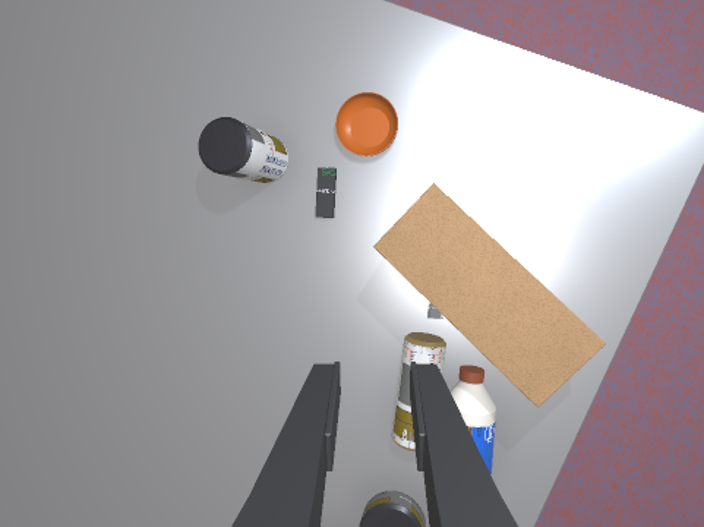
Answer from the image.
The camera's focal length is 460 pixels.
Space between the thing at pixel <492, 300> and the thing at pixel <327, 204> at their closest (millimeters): 87
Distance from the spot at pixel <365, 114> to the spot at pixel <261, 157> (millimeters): 154
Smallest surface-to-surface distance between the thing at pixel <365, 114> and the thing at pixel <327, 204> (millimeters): 31
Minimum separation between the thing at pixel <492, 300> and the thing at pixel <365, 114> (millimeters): 87
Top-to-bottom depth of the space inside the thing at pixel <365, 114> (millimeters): 22
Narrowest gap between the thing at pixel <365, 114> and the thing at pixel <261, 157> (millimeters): 77
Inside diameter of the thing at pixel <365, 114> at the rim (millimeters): 80
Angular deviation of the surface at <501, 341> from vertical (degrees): 90
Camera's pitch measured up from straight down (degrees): 14
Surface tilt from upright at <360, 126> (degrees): 90
